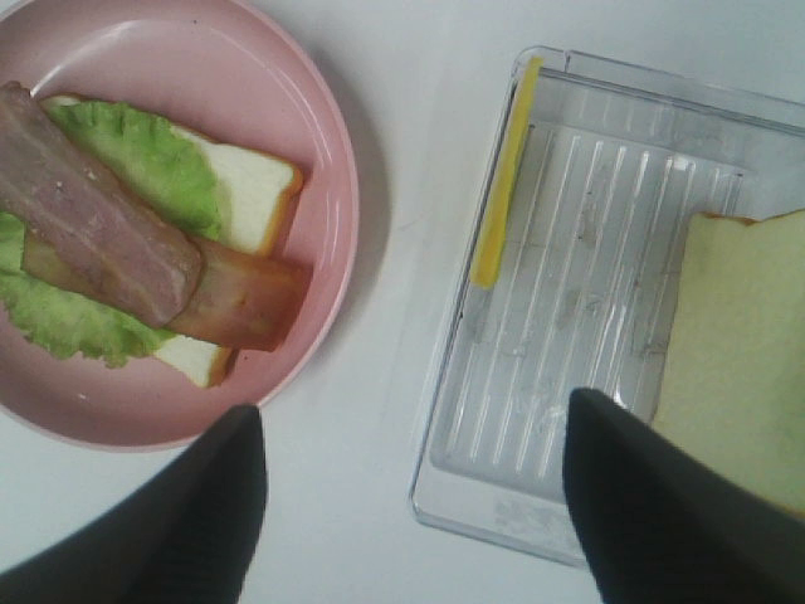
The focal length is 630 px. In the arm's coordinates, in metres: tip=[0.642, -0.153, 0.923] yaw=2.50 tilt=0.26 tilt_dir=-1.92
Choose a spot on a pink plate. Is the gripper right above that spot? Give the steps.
Pink plate: at (214, 66)
Spot straight below the gripper: (422, 300)
Offset right in the picture: about -0.099 m
Offset up in the picture: about 0.109 m
Picture right, in the arm's axes = (cos(yaw), sin(yaw)) = (cos(2.50), sin(2.50)) = (-0.801, 0.598)
Picture up, in the arm's axes = (-sin(yaw), cos(yaw)) = (-0.598, -0.801)
Move = offset right * picture right + offset up * picture up = -0.099 * (-0.801, 0.598) + 0.109 * (-0.598, -0.801) = (0.014, -0.147) m
New position = tip + move = (0.642, -0.153) + (0.014, -0.147) = (0.656, -0.300) m
Length of the move = sqrt(0.014^2 + (-0.147)^2) = 0.148 m
Lined up (within 0.02 m)? 0.148 >= 0.02, so no
